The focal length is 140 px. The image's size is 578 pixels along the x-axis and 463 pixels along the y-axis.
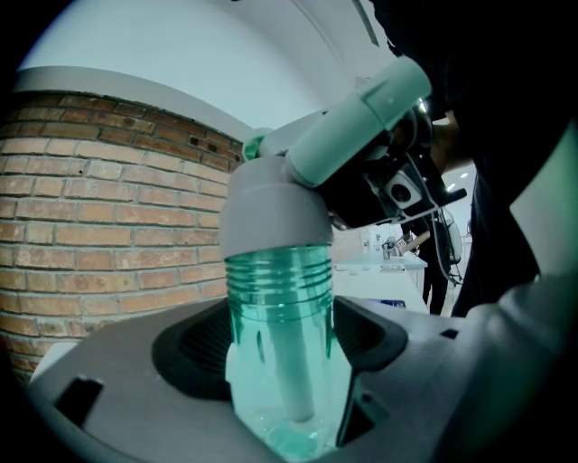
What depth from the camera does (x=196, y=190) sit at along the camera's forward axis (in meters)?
0.400

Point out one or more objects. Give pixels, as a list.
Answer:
- spray bottle (282,335)

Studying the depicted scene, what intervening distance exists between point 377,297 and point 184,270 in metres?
0.710

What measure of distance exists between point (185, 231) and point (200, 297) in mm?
211

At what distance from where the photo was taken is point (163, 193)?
0.314 m

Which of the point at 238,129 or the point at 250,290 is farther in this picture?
the point at 238,129

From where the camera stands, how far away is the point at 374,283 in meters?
0.626

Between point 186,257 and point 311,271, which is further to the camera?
point 186,257

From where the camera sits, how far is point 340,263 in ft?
4.220

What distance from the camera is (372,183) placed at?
0.119m

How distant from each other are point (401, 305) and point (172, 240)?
0.755 meters

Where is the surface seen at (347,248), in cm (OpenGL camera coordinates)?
(79.4, -22.9, -173.2)

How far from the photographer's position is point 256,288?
2.54 inches

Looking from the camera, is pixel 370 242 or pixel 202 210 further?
pixel 370 242

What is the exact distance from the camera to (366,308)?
0.060 m

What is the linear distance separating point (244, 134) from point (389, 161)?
557 mm

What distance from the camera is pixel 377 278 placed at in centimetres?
70.1

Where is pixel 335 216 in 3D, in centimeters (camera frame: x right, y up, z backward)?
(4.7, 1.4, -13.0)
